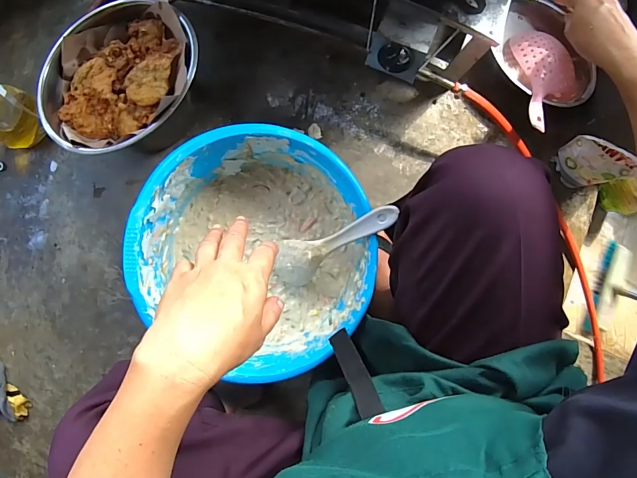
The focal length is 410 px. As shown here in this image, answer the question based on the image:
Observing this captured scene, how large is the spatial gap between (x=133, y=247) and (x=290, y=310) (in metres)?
0.220

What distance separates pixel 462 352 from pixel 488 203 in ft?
0.462

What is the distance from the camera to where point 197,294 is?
272 millimetres

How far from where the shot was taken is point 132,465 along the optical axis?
0.689ft

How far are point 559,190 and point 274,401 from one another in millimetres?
717

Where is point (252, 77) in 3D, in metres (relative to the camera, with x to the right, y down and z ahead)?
(-0.124, -0.306, 0.726)

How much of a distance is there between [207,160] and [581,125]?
711 millimetres

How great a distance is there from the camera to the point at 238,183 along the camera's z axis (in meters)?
0.542

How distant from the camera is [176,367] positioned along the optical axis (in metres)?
0.230

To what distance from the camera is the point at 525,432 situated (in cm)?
20.9

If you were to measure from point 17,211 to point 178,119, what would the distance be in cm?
39.5

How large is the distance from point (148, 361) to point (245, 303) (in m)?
0.080

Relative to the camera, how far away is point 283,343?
1.704 feet

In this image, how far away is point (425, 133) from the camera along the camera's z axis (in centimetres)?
73.7

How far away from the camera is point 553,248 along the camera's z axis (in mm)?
321

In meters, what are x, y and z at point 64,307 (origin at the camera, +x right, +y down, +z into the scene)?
(-0.498, 0.119, 0.686)

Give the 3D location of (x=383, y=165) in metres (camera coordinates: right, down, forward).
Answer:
(0.116, -0.134, 0.731)

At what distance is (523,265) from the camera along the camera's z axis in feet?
0.990
